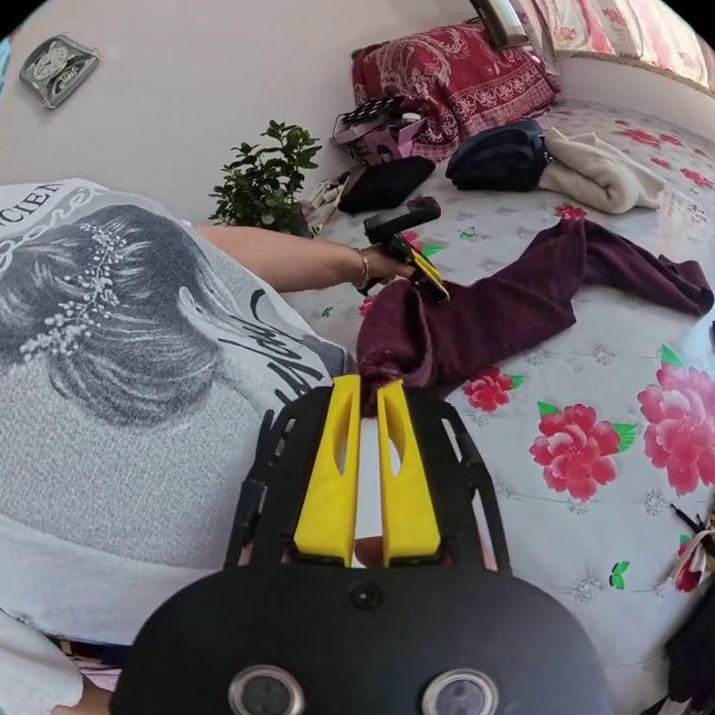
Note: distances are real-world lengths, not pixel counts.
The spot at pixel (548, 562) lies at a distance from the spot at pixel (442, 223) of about 787 millimeters.
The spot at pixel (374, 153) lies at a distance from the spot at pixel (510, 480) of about 1350 millimeters.
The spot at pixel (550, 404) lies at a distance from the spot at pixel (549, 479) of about 110 millimeters.
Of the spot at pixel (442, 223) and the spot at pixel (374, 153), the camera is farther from the spot at pixel (374, 153).
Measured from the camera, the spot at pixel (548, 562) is 223 millimeters away.
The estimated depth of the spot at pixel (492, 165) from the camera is 612 millimeters.
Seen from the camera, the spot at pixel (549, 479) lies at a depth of 286 millimeters.
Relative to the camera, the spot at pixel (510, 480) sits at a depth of 312 millimeters.
